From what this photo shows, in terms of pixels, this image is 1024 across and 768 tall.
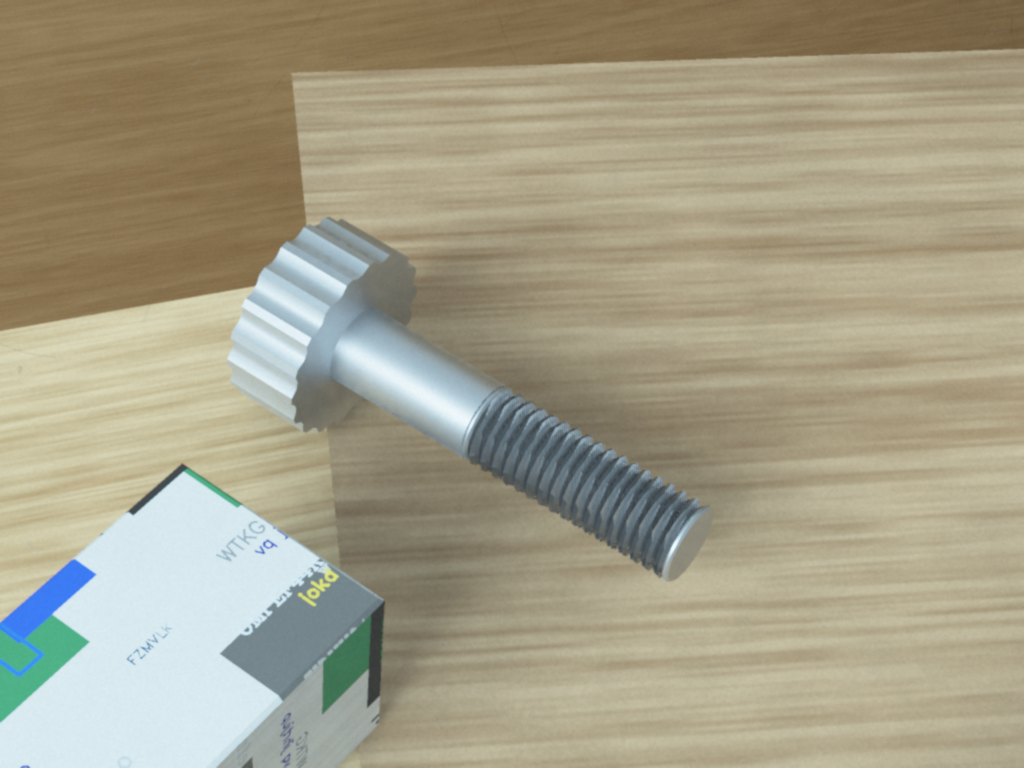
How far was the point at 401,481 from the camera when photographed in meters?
0.468

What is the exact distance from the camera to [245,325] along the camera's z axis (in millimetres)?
454

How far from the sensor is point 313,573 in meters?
0.405

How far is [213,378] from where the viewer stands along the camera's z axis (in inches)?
19.00

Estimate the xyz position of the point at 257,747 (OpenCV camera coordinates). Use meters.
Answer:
(-0.040, 0.058, 0.391)

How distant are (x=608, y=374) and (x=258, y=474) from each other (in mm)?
73

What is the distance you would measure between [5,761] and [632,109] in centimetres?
22.6

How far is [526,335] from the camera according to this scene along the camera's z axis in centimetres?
49.5

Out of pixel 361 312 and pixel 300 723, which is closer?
pixel 300 723

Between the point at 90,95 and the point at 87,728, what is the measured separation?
56.0 centimetres

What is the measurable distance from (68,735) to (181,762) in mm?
18

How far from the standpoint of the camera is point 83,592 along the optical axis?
0.400m

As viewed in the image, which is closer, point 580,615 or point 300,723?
point 300,723

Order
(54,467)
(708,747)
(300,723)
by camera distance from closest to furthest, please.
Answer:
(300,723), (708,747), (54,467)

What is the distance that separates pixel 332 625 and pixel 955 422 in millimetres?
150

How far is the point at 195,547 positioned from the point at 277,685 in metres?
0.031

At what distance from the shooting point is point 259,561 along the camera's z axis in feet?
1.332

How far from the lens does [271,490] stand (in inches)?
18.33

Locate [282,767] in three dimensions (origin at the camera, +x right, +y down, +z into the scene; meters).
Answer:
(-0.038, 0.063, 0.404)

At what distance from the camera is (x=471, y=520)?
46.4cm

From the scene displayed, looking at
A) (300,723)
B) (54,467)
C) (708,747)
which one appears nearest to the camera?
(300,723)

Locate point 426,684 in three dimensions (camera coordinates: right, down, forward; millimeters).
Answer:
(-15, 54, 439)

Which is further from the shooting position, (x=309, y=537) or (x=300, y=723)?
(x=309, y=537)
